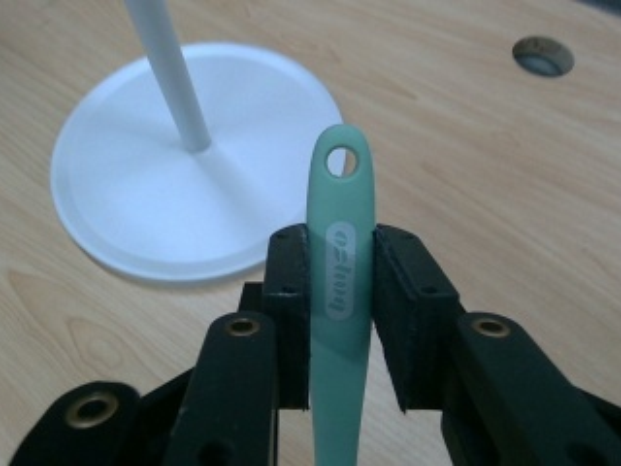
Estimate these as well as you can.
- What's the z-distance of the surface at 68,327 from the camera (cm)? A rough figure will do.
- Around 25 centimetres.
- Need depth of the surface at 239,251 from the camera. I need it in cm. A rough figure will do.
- The surface at 239,251 sits about 26 centimetres away.
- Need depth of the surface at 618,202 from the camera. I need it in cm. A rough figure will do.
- Roughly 29 centimetres from the viewpoint.
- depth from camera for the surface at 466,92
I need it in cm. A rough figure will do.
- 33 centimetres or so.
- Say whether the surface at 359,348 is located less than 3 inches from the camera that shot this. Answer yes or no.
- No
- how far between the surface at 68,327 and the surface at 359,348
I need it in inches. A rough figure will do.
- That's roughly 8 inches.
